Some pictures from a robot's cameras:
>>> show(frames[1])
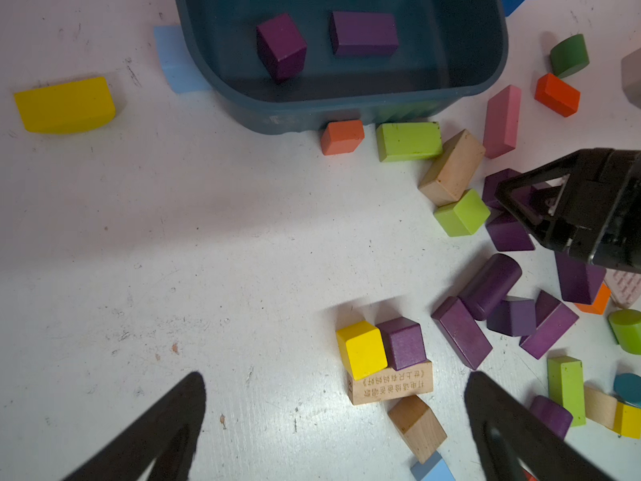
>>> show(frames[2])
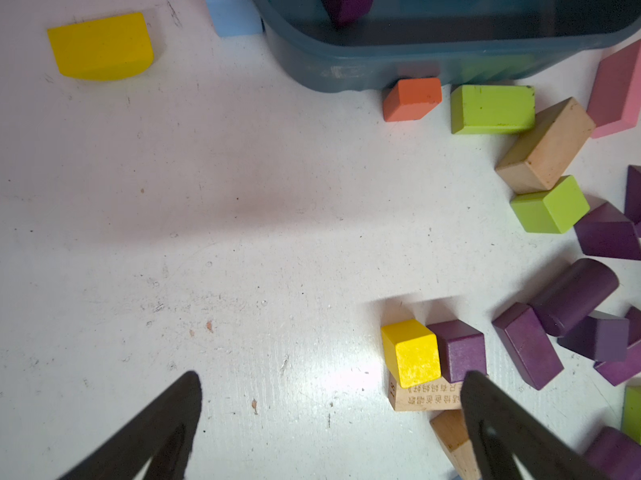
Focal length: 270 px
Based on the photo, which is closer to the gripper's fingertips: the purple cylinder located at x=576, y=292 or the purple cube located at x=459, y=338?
the purple cube
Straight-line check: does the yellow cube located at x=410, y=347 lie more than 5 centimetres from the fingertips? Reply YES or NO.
YES
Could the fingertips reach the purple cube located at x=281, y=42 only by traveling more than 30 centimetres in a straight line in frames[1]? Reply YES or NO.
NO
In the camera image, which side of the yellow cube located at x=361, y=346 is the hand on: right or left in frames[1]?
left
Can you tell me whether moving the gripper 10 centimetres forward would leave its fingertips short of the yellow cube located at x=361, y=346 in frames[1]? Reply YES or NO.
NO
